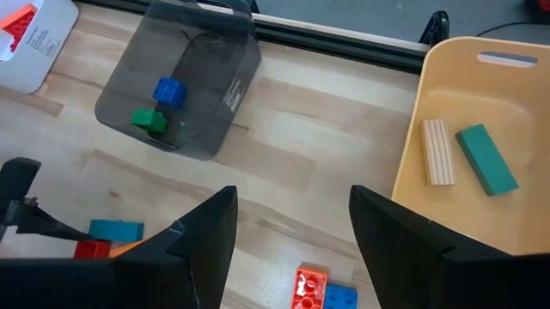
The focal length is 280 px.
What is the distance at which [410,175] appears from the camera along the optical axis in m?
0.310

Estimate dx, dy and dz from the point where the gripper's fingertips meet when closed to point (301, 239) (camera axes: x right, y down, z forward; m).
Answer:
(0.020, 0.081, 0.211)

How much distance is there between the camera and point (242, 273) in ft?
1.066

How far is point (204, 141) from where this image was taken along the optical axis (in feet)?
1.050

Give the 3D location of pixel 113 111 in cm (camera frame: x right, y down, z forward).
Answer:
(-20.0, -5.3, 34.4)

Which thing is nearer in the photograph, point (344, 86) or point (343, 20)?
point (344, 86)

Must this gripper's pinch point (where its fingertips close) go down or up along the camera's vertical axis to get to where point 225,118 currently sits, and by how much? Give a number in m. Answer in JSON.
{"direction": "up", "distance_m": 0.063}

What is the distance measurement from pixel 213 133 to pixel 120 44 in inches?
10.56

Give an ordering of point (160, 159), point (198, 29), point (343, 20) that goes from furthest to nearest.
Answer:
point (343, 20) → point (198, 29) → point (160, 159)

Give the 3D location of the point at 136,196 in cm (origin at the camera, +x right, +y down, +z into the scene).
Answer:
(-18.9, 5.9, 37.9)

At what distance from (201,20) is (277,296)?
37.5 cm

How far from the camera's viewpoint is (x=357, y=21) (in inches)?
51.42

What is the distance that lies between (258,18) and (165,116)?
192 mm

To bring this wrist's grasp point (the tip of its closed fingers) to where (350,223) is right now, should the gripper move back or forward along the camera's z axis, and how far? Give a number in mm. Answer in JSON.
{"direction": "forward", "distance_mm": 205}

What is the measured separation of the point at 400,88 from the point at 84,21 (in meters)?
0.534

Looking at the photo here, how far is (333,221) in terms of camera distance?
0.318 meters

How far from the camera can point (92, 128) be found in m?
0.425

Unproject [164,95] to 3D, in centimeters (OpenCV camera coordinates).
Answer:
(-14.9, -7.9, 37.9)

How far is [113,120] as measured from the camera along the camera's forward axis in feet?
1.130

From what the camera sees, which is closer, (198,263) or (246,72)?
(198,263)

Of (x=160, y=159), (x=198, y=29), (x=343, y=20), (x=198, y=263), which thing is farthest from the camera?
(x=343, y=20)

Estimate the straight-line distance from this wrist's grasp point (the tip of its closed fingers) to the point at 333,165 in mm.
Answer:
233

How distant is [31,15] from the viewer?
0.474 m

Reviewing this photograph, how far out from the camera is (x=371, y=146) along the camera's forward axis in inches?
12.98

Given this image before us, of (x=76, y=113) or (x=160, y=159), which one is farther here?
(x=76, y=113)

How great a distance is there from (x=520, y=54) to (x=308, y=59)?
0.725 feet

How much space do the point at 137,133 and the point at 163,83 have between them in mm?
77
